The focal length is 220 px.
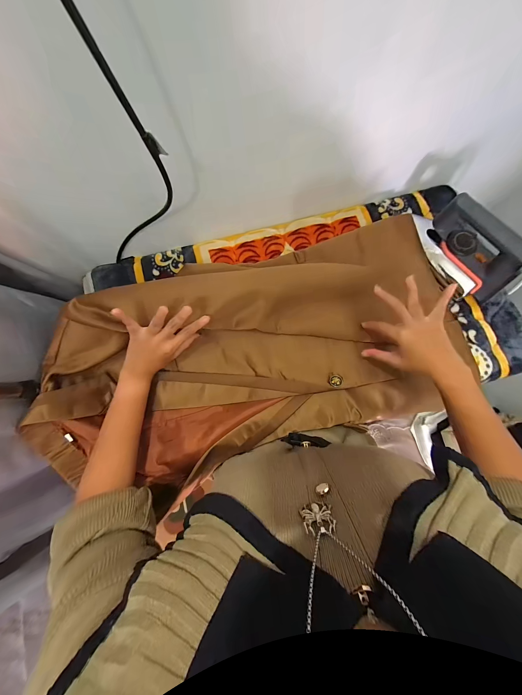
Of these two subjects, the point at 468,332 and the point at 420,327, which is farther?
the point at 468,332

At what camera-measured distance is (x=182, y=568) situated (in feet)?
0.55

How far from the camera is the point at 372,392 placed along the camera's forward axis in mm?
387

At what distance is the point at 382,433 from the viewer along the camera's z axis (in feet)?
2.63

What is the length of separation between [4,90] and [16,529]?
631 mm

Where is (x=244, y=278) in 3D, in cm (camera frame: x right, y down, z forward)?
(-3.0, -12.3, 39.6)

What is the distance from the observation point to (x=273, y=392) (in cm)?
38.6

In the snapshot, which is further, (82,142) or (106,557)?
(82,142)

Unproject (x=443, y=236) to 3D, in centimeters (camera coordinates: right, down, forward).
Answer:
(33.1, -20.2, 40.4)

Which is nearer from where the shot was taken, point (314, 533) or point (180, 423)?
point (314, 533)

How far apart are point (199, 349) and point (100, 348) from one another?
0.521 ft

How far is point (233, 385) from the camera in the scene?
0.40 m

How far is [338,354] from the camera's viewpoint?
15.81 inches

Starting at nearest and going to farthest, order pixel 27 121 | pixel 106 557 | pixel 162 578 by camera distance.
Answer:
1. pixel 162 578
2. pixel 106 557
3. pixel 27 121

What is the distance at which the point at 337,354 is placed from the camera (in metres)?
0.40

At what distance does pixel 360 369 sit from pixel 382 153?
36.8 centimetres

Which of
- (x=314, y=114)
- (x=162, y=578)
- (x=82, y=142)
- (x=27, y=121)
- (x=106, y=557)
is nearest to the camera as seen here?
(x=162, y=578)

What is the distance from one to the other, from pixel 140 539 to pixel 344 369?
36.2 centimetres

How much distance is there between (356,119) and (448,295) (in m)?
0.32

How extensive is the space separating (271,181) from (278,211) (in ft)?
0.17

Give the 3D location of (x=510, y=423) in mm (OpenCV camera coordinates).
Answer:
(768, 234, 682)

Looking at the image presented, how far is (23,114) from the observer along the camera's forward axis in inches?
10.37

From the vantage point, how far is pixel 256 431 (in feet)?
1.20
